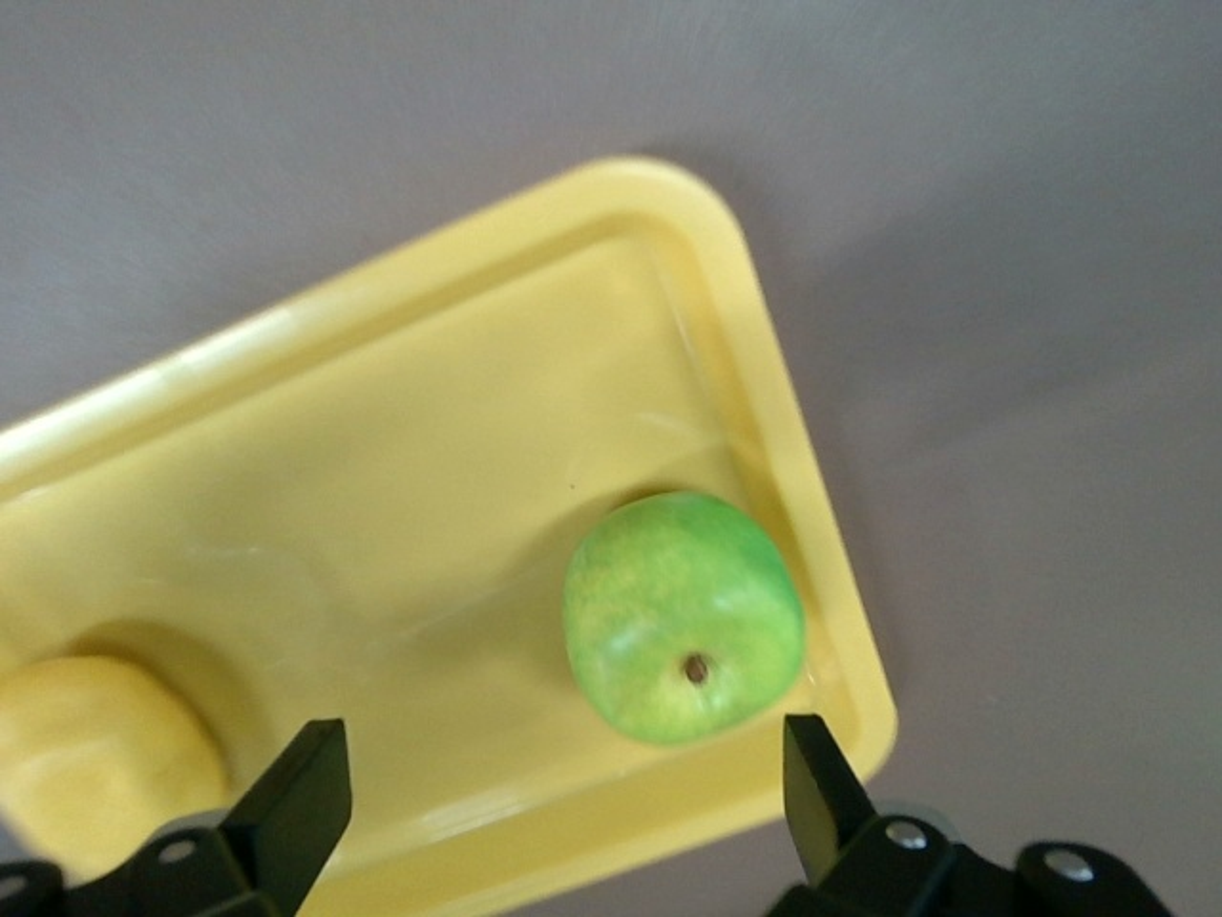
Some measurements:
Prompt: Planning a pinch grasp: is the small round green apple near [684, 618] narrower than the 1 inch finger gap? Return a boolean.
Response: false

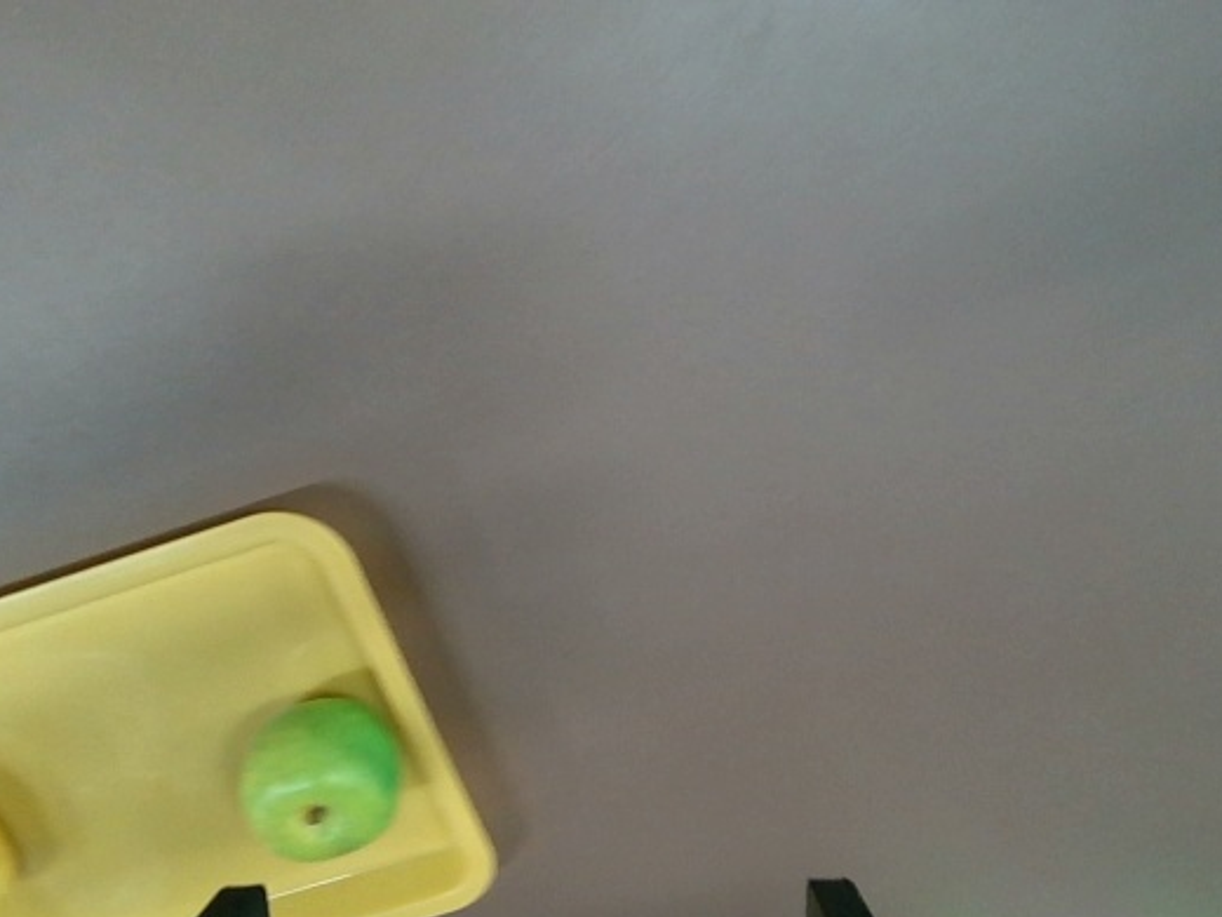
Prompt: Planning a pinch grasp: is the apple near [323, 777] narrower than the 1 inch finger gap? Return a boolean.
Response: false

